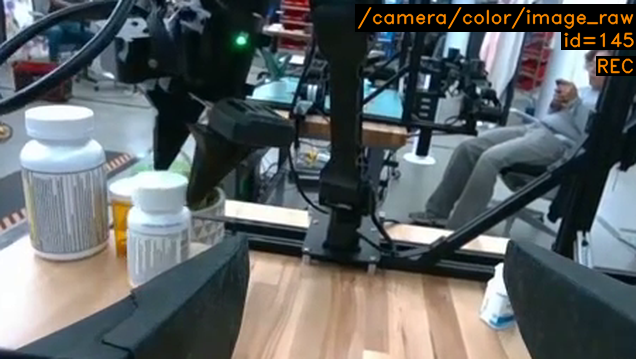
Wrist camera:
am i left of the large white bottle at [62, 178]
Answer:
no
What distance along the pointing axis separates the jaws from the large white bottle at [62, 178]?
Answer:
26.6 centimetres
